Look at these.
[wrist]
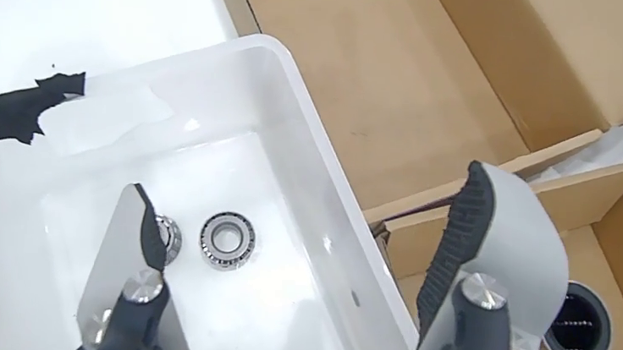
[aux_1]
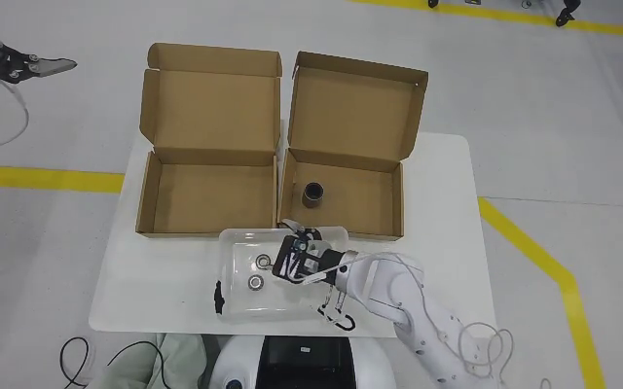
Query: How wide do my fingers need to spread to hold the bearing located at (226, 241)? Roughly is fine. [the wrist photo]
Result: roughly 0.04 m
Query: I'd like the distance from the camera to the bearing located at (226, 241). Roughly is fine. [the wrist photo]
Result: roughly 0.29 m
